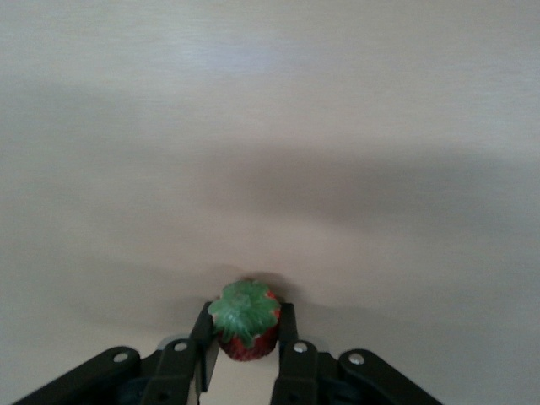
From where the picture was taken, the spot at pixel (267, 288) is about 0.146 m away.
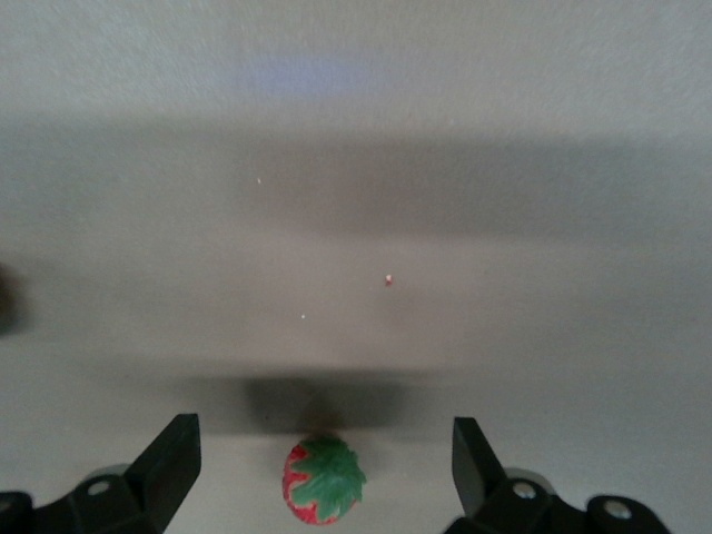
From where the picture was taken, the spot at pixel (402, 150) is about 0.137 m away.
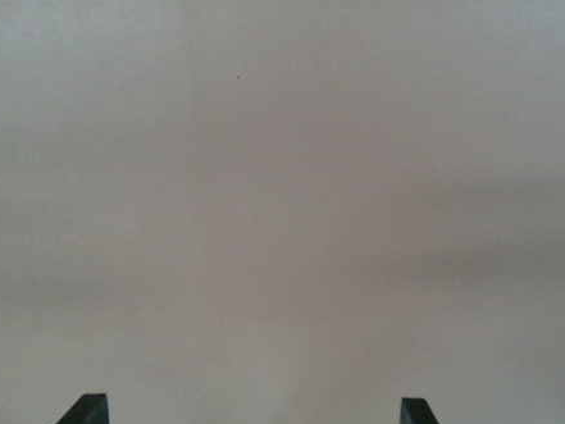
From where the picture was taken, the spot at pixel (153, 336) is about 0.653 m away.
